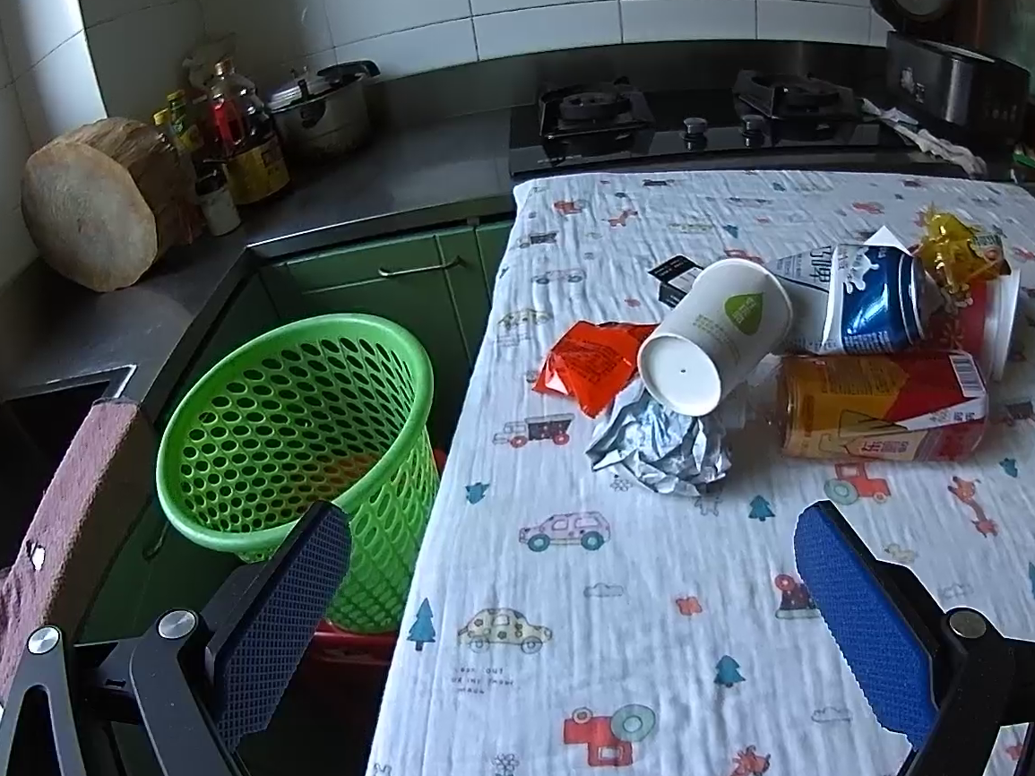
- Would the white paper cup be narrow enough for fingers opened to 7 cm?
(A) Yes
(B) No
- (A) Yes
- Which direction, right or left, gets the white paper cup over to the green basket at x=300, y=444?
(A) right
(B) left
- (B) left
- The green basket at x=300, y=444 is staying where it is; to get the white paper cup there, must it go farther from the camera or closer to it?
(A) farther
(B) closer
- (A) farther
